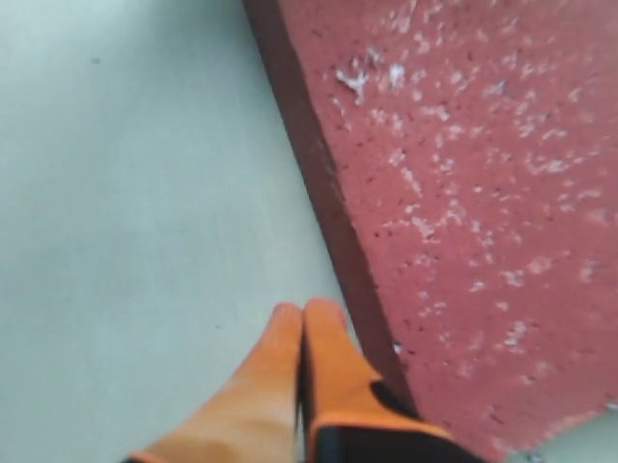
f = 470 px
Estimate the camera's range to pixel (281, 58). Use m. Round it.
about 0.17 m
Give me the range from the camera to pixel (191, 37). Use m. Round it.
about 0.19 m
From the camera's point of view, is pixel (598, 173) or pixel (291, 424) farther away?
pixel (598, 173)
Estimate the camera's range to pixel (356, 53). Use m. Round it.
about 0.16 m
How far does pixel (559, 272) lie from the point of view of this shot in m? Round it.
about 0.16 m
Pixel (504, 233) — depth in m? Round it.
about 0.16 m
